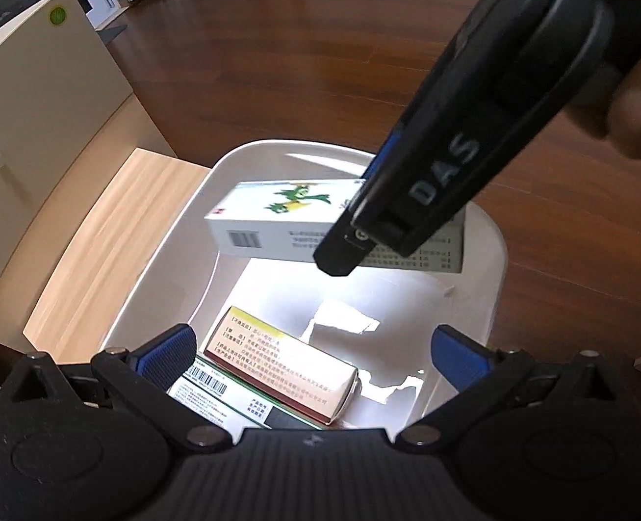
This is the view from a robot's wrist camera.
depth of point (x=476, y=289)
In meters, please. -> About 0.294 meters.
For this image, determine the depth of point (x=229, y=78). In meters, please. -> About 0.856 meters.
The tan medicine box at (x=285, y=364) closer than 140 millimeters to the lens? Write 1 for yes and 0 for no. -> 0
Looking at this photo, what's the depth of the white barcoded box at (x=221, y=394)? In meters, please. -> About 0.240 meters.
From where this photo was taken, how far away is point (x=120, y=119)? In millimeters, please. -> About 409 millimeters.
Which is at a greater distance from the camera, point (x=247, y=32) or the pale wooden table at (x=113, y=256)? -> Point (x=247, y=32).
